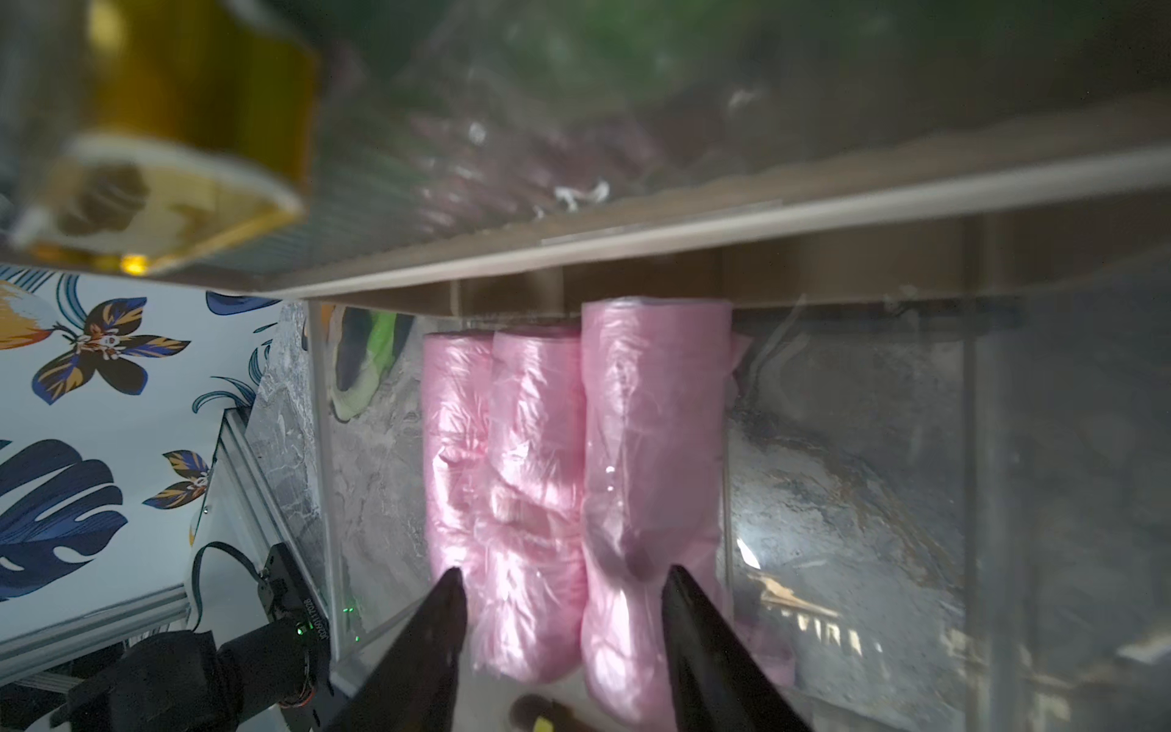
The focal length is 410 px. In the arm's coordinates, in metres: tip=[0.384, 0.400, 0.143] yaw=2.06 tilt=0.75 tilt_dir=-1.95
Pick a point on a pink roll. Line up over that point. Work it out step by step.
Pink roll: pixel (526, 636)
Spot straight below the gripper: (592, 574)
Offset right in the picture ~ -0.019 m
Offset up in the picture ~ -0.018 m
Picture right, in the arm's axes = (cos(yaw), sin(yaw)) = (cos(2.06), sin(2.06)) = (-0.470, 0.883)
Picture up, in the arm's axes = (-sin(yaw), cos(yaw)) = (-0.883, -0.470)
Move = offset right * picture right + offset up * picture up = -0.019 * (-0.470, 0.883) + (-0.018) * (-0.883, -0.470) = (0.025, -0.008) m
Target = tip + move = (0.384, 0.400) + (0.025, -0.008) = (0.409, 0.392) m
Length of the move = sqrt(0.025**2 + (-0.008)**2) = 0.026 m
Already lined up (within 0.02 m)? 0.026 >= 0.02, so no
